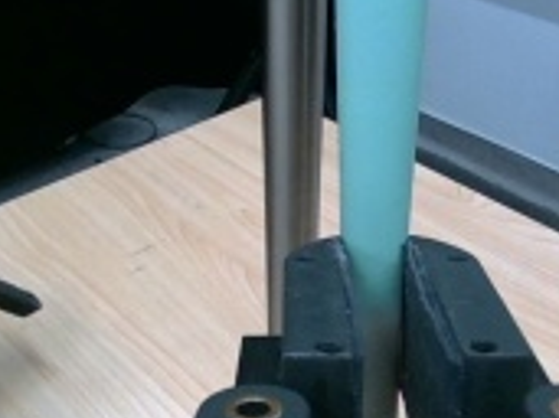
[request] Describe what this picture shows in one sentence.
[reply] Black gripper jaws are around an upright teal rod, next to a metal pole, with a light wood-grain surface behind them.
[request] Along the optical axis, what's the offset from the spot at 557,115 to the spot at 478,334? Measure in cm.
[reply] Around -156.4 cm, I think.
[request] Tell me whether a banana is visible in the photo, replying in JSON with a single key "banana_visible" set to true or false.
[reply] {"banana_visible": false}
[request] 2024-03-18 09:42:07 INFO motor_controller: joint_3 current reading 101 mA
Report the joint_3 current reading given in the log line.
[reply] 101 mA
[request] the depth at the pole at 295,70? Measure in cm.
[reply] Approximately 20.9 cm.
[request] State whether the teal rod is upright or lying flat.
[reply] upright
